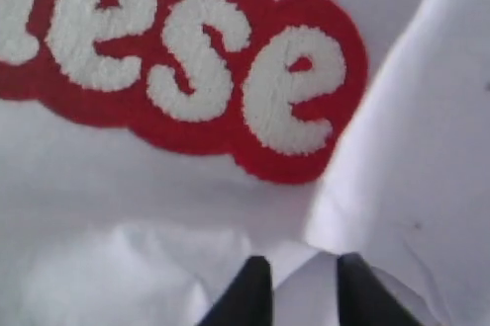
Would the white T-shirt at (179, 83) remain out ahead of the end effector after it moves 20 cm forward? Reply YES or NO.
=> NO
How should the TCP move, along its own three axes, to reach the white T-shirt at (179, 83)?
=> 0.04 m to the left, 0.04 m up, 0.07 m forward
